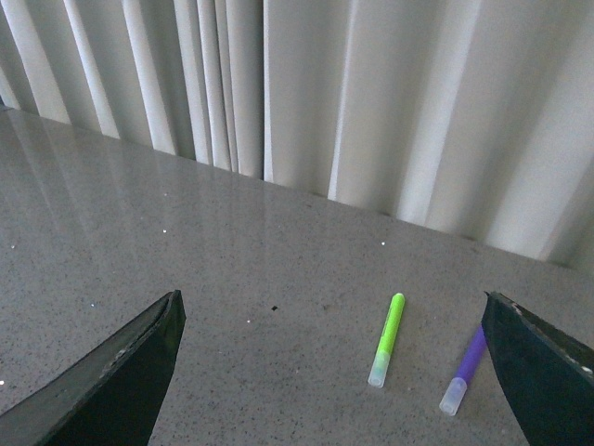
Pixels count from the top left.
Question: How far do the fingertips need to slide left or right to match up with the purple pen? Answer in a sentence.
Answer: I need to move sideways to line up with the purple pen, and the move is 0.149 m to the right.

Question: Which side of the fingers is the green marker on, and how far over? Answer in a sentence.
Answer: Centering the tool tip on the green marker calls for a sideways translation of 0.109 m to the right.

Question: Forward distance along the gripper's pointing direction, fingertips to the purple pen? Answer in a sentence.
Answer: The forward offset of the purple pen from the gripper's fingertips along the approach axis is 0.157 m.

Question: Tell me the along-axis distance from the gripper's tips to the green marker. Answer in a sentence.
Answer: Projected onto the approach axis, the distance from the fingertips to the green marker comes to 0.255 m.

